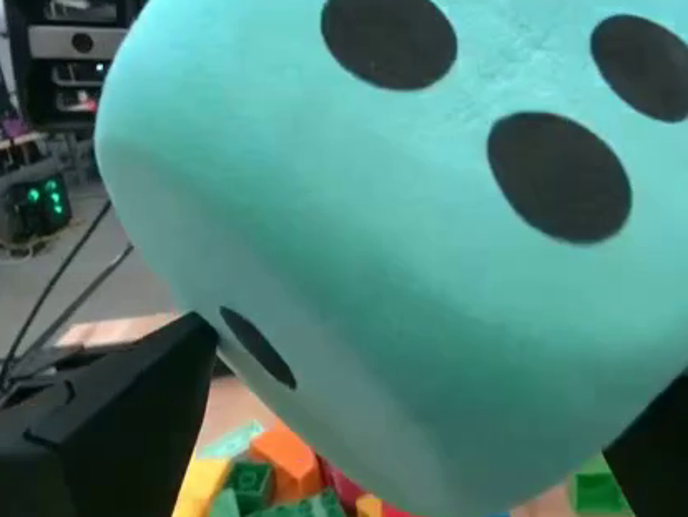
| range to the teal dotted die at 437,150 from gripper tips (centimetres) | 5.8 |
